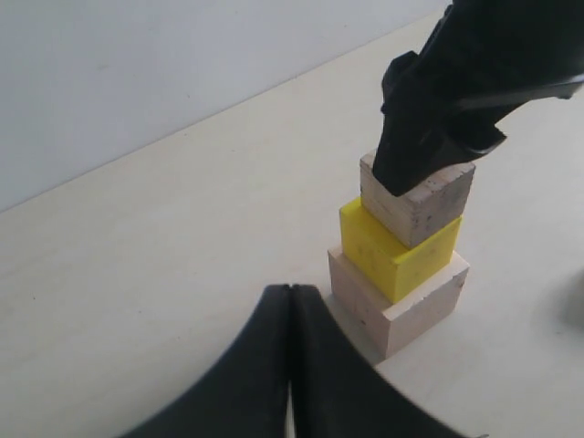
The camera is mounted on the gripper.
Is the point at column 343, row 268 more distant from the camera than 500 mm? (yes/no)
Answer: no
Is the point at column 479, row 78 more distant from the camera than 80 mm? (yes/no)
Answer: yes
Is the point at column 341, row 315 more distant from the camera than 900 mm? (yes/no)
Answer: no
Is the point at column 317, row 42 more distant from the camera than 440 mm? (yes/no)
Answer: yes
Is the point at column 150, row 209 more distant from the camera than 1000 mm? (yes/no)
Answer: no
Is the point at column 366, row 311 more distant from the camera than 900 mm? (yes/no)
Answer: no
